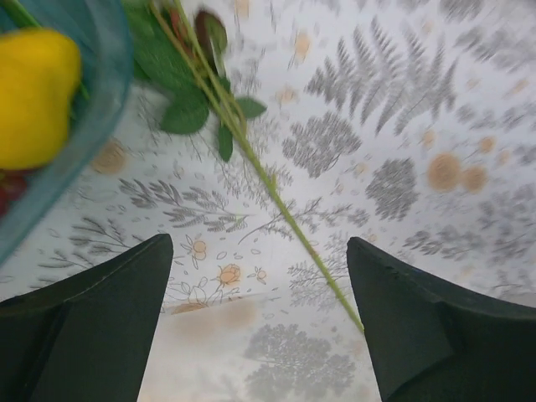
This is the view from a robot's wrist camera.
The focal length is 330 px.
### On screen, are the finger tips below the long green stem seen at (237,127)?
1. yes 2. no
1

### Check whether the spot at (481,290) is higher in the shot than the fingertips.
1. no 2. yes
1

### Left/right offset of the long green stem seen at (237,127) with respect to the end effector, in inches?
Left 0.7 in

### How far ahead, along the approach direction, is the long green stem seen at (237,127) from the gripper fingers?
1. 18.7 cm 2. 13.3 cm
2

